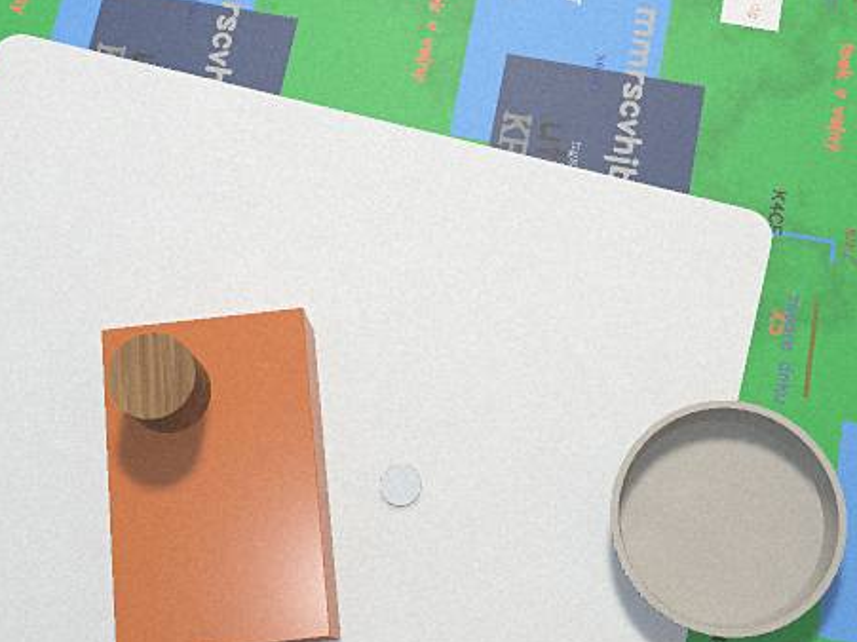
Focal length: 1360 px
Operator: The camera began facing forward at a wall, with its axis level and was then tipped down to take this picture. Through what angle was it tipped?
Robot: 75°
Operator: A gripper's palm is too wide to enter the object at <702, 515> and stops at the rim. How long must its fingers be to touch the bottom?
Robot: 0.02 m
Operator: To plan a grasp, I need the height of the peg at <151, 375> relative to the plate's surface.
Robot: 0.04 m
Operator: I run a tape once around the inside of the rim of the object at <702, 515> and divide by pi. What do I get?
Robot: 0.11 m
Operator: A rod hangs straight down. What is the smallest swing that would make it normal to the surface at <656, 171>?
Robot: 0°
